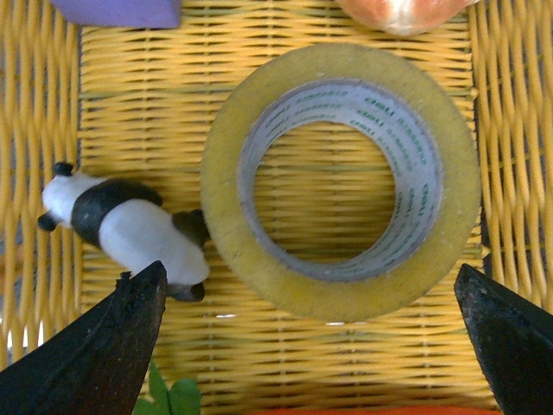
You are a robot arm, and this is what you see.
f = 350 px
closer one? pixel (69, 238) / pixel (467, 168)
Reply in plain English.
Out of pixel (69, 238) and pixel (467, 168), closest to the camera is pixel (467, 168).
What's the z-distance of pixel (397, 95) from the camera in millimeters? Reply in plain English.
The range from the camera to pixel (397, 95) is 138 mm.
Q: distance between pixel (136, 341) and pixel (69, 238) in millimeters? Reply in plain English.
The real-world distance between pixel (136, 341) and pixel (69, 238) is approximately 116 mm.
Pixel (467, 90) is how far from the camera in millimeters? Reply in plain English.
Relative to the camera, pixel (467, 90) sits at a depth of 189 mm.
